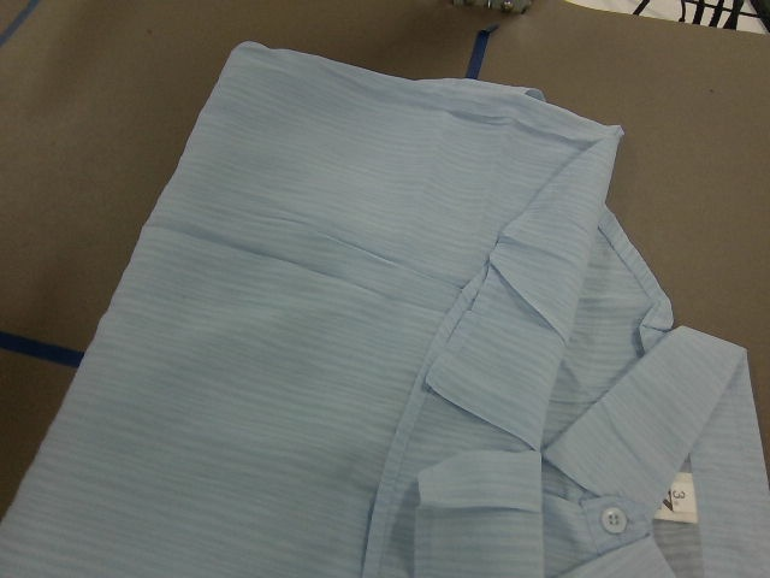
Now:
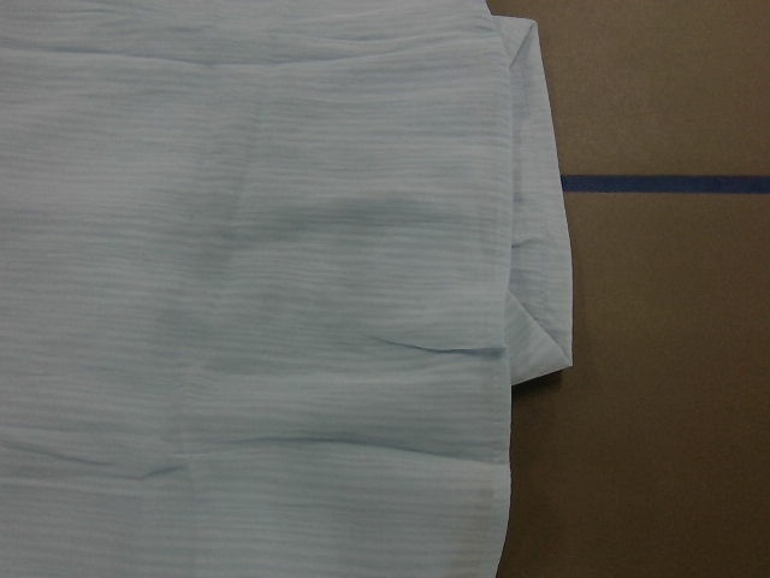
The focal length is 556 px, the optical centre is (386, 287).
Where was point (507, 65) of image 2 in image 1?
[714, 386]
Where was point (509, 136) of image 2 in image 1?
[721, 468]
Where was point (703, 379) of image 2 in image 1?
out of view
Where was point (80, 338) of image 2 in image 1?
out of view
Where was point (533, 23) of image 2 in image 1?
[739, 347]
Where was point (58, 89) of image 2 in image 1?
[250, 301]
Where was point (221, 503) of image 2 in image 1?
out of view
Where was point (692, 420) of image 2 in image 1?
out of view
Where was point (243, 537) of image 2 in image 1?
out of view
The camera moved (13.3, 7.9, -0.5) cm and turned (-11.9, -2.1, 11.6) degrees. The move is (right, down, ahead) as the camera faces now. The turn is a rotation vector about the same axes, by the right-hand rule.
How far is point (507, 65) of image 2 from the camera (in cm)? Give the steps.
Same point in image 1: (714, 386)
Lens distortion: small
Corrected for the turn = (714, 386) rotated by (11.9, 2.1, -11.6) degrees = (743, 200)
Parallax in x = 743 - 507 = 236 px
Pixels from centre = 743 - 386 = 357 px
Depth = (focal length × move right - pixels from centre × move ahead) / parallax = (556 × 13.3 - 357 × (-0.5)) / 236 = (7394.8 - (-178.5)) / 236 = 7573.3 / 236 = 32.1 cm
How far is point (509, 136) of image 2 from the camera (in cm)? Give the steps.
Same point in image 1: (721, 468)
Lens distortion: small
Corrected for the turn = (721, 468) rotated by (11.9, 2.1, -11.6) degrees = (756, 279)
Parallax in x = 756 - 509 = 247 px
Pixels from centre = 756 - 386 = 370 px
Depth = (focal length × move right - pixels from centre × move ahead) / parallax = (556 × 13.3 - 370 × (-0.5)) / 247 = (7394.8 - (-185)) / 247 = 7579.8 / 247 = 30.7 cm
